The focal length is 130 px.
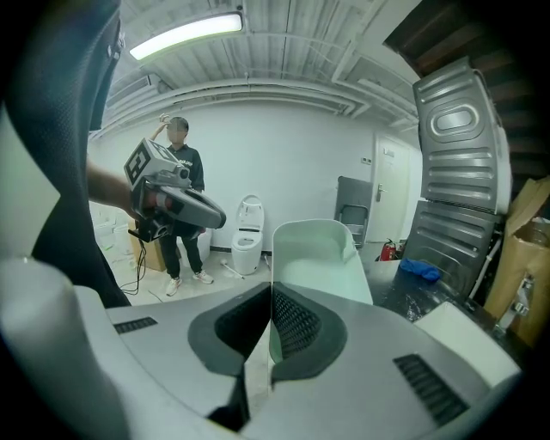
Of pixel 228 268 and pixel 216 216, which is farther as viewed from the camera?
pixel 228 268

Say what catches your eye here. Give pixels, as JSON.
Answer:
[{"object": "soap dish", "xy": [314, 253]}]

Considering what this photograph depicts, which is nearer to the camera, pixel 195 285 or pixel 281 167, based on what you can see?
pixel 195 285

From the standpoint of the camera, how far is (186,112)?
5.244 feet

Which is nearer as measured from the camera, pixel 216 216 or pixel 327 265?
pixel 327 265

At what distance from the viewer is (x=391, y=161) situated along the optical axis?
1.874 meters

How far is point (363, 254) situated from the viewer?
1.748m

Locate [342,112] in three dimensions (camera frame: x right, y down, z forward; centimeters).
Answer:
(111.9, -176.6, 165.2)

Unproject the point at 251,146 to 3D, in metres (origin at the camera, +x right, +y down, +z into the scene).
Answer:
(-0.355, -1.085, 1.795)

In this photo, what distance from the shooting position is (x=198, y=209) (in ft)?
0.548

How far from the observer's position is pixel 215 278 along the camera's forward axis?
1457 mm

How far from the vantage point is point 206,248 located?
1856 mm

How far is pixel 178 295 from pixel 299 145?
2.501 meters

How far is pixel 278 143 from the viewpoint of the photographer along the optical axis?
1800 mm

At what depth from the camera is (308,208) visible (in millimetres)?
2011

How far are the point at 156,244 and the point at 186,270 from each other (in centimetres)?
51.8

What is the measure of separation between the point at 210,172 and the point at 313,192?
5.391ft

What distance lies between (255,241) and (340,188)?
1453 millimetres
